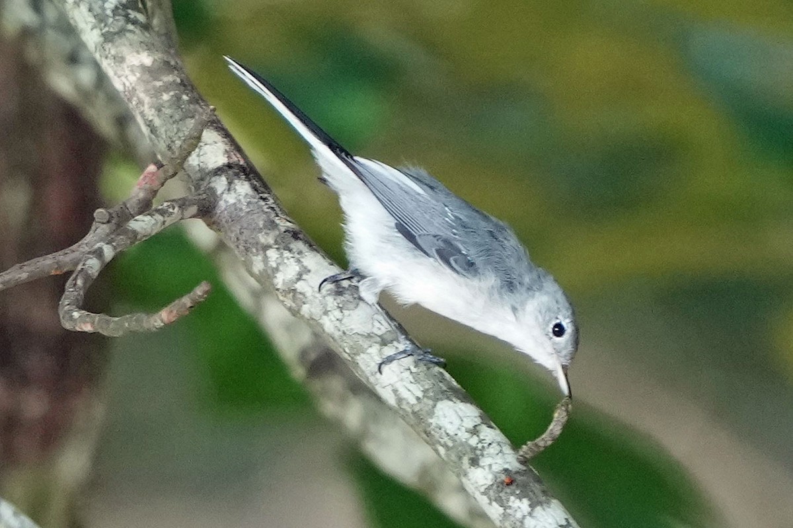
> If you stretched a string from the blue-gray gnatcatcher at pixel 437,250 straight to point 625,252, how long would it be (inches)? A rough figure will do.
3 in.
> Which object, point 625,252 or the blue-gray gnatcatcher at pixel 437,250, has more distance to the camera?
Point 625,252.
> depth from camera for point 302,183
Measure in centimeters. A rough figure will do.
28 cm.
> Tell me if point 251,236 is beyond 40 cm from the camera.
Nope.
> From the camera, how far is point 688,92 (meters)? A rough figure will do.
0.28 m.
